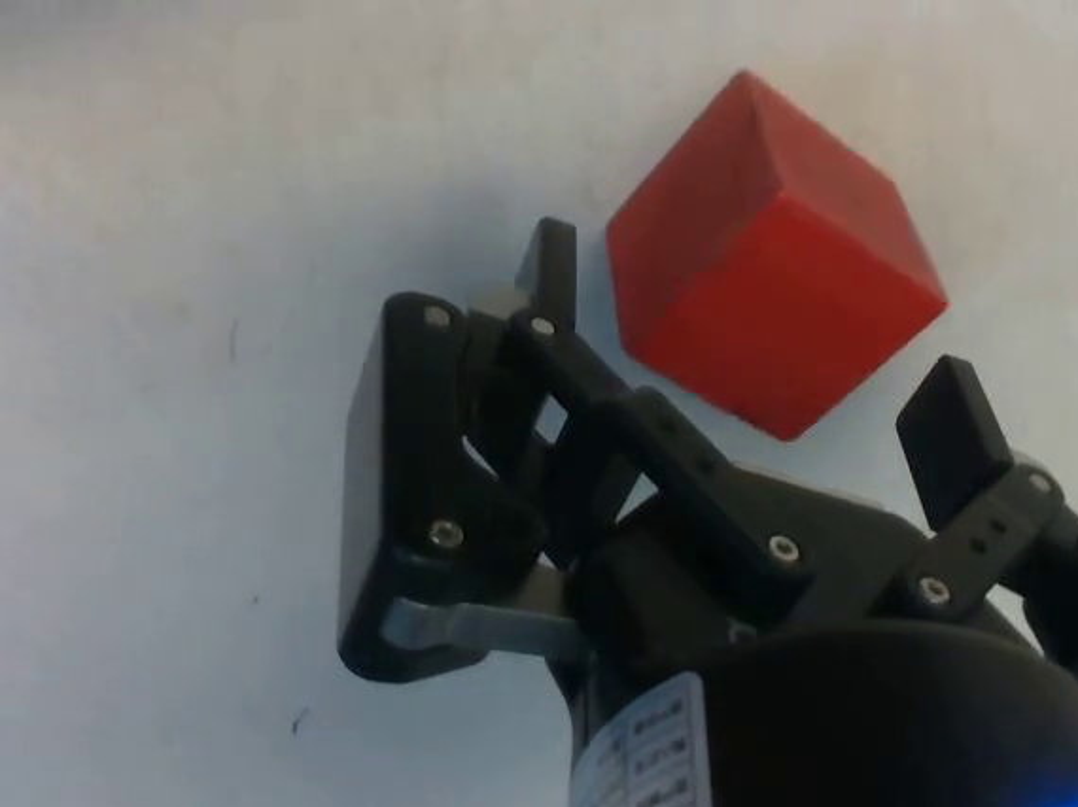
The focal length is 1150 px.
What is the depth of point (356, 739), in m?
0.421
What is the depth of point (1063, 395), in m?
0.326
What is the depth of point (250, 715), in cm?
40.4
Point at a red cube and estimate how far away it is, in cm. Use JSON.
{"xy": [776, 274], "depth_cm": 22.6}
